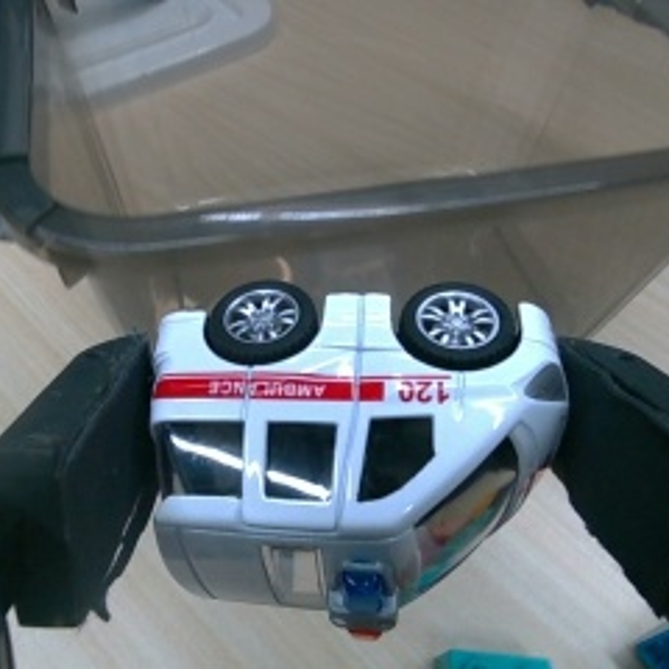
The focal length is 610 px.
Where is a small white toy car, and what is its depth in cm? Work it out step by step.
Position in the image: (358, 439)
Edge pixels: (159, 457), (546, 463)
Apparent size = sqrt((546 - 159)^2 + (463 - 457)^2) = 387 px
Actual size: about 5.6 cm
Depth = focal length * actual size / apparent size = 610 * 5.6 / 387 = 8.8 cm
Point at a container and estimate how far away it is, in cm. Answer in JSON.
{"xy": [386, 146], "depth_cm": 34.0}
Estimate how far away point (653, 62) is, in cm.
22.7
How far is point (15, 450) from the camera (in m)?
0.064
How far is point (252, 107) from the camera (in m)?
0.362
